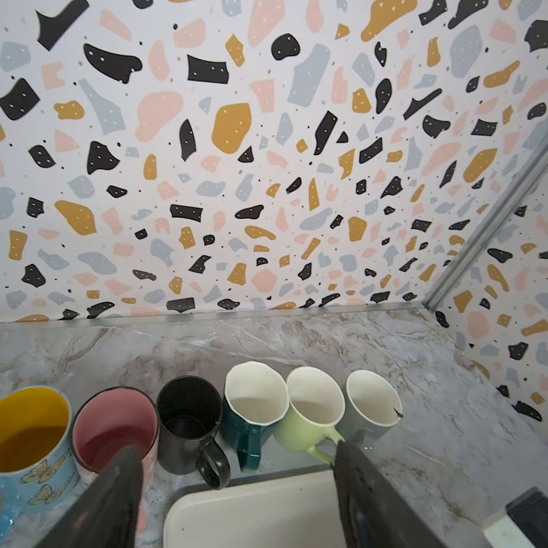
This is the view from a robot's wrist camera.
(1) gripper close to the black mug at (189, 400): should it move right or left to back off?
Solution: Right.
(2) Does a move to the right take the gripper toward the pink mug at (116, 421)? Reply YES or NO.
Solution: NO.
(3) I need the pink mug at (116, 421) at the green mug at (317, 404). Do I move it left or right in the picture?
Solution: Right.
